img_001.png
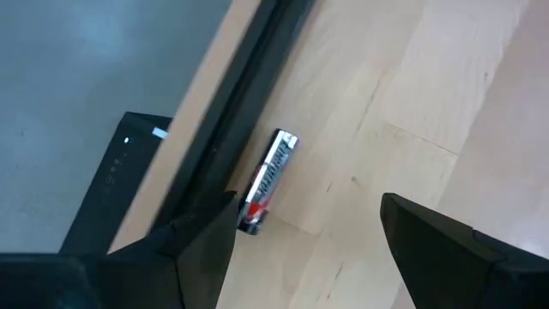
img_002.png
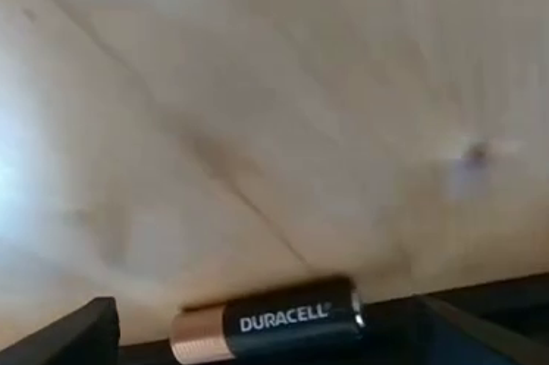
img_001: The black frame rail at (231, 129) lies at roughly 12.2 centimetres from the camera.
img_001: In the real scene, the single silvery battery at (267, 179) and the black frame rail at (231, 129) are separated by 2.8 centimetres, point to point.
